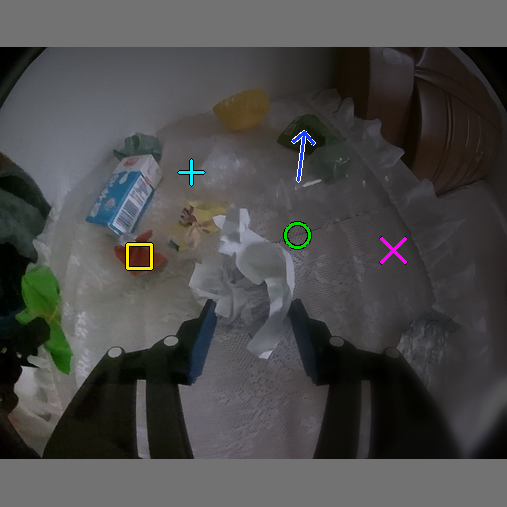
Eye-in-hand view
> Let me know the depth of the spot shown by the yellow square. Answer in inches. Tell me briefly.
Depth: 7.2 inches.
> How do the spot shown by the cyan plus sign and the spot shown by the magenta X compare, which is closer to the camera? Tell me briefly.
The spot shown by the magenta X.
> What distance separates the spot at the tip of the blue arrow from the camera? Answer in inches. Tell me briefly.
Somewhere near 8.0 inches.
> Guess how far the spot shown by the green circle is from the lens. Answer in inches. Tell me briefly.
Maybe 7.0 inches.
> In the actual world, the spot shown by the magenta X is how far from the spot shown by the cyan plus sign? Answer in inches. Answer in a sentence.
My estimate is 9.9 inches.
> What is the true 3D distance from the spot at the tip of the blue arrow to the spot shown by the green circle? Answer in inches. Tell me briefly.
Approximately 5.5 inches.
